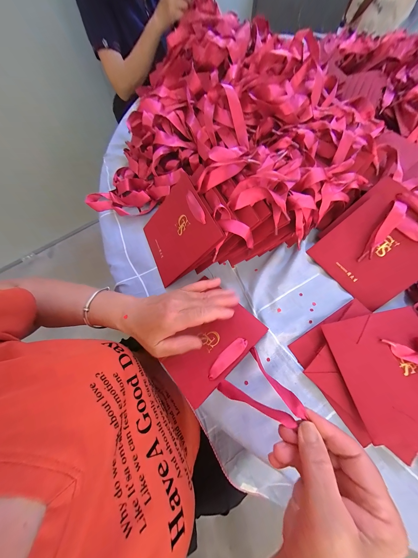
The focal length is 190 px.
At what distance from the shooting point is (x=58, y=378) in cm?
17.8

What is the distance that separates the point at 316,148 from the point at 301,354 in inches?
13.95

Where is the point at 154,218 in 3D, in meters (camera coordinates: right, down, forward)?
(-0.107, -0.117, 0.363)

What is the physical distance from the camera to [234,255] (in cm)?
33.3

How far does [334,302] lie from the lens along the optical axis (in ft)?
1.003

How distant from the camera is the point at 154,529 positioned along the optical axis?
163mm

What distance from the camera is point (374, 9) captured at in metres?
0.658

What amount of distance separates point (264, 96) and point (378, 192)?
0.905ft

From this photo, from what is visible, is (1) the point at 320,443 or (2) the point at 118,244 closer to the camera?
(1) the point at 320,443

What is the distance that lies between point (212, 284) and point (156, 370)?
0.185 metres

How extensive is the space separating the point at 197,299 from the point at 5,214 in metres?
0.369

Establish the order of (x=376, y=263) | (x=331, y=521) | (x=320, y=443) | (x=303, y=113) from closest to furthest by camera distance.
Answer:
(x=331, y=521), (x=320, y=443), (x=376, y=263), (x=303, y=113)

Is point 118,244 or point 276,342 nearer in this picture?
point 276,342

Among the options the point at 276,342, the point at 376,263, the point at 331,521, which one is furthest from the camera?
the point at 376,263

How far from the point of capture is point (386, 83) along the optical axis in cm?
47.6

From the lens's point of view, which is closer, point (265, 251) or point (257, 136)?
point (265, 251)

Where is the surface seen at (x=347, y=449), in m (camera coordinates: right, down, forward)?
(0.111, 0.137, 0.149)

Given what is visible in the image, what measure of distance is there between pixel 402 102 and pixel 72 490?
2.749 feet

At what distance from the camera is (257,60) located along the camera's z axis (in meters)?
0.351

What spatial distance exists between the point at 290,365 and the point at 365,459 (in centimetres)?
12.5

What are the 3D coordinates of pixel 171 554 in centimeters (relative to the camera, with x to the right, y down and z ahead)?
(-3.3, 24.0, 16.2)

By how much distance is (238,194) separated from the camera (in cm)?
26.9

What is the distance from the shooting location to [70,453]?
154 millimetres
